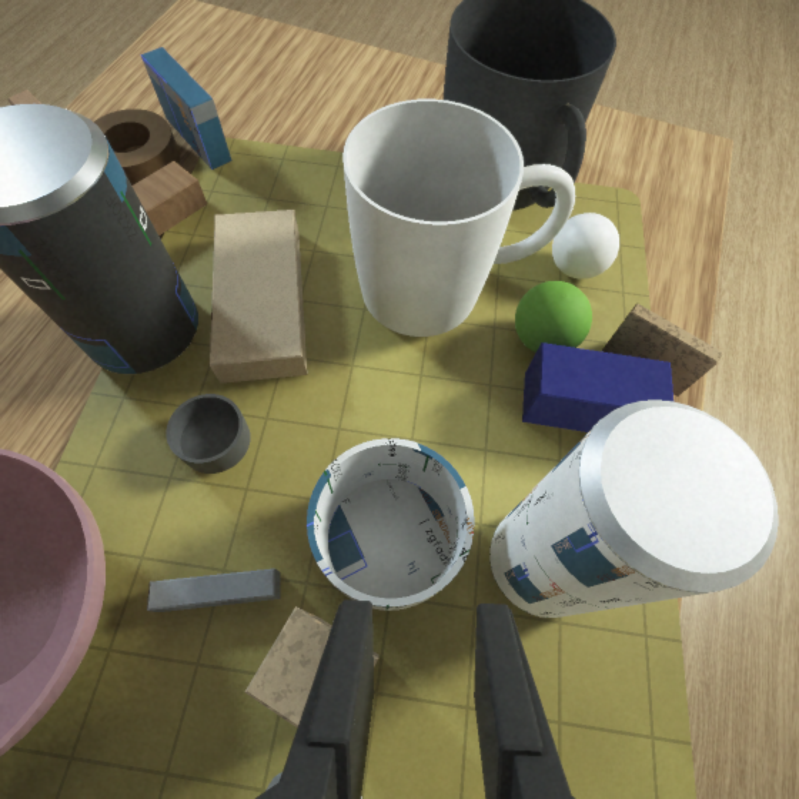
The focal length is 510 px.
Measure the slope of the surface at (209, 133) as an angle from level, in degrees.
89

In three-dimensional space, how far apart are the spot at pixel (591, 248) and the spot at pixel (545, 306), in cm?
5.9

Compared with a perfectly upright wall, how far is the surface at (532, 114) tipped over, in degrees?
1

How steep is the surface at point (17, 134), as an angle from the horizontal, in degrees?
0

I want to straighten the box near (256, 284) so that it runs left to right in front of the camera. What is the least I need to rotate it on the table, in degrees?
83

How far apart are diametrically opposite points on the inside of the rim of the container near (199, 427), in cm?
3.4

